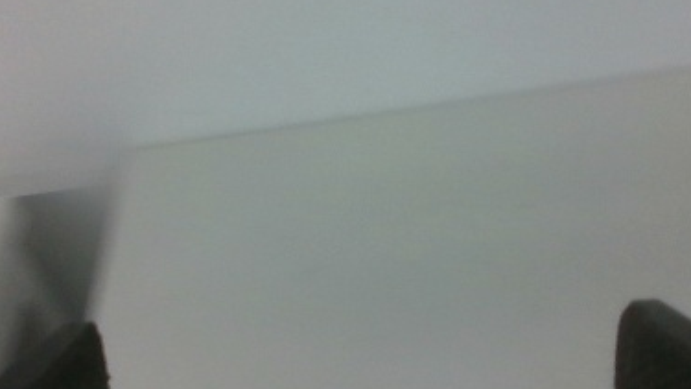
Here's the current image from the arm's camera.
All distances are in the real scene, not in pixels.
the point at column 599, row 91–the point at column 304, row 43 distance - 22.9 cm
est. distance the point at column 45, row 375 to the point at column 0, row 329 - 54.7 cm
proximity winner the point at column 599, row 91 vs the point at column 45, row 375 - the point at column 45, row 375
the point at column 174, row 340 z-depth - 52.5 cm
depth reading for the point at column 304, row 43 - 62.1 cm
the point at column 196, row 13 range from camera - 60.2 cm
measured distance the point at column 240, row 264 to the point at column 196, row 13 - 18.7 cm
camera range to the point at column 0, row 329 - 60.0 cm
